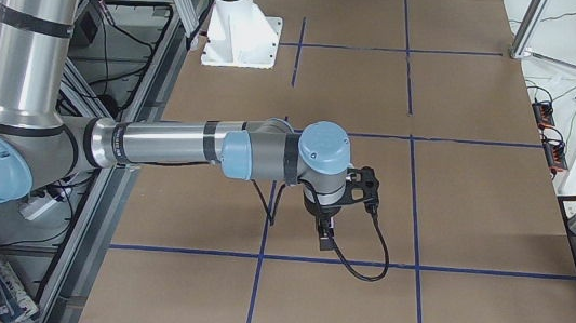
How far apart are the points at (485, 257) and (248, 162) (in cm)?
72.2
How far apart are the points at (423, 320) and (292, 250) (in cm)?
35.9
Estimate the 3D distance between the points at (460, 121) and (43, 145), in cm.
108.0
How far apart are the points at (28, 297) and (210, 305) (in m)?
1.148
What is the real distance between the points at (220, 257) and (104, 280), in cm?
28.5
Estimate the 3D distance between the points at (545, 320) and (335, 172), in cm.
70.0
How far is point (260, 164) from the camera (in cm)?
59.4
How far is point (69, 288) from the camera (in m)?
1.794
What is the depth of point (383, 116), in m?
1.291
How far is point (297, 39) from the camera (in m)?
1.505
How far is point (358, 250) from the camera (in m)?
1.031
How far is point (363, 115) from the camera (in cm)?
129.3
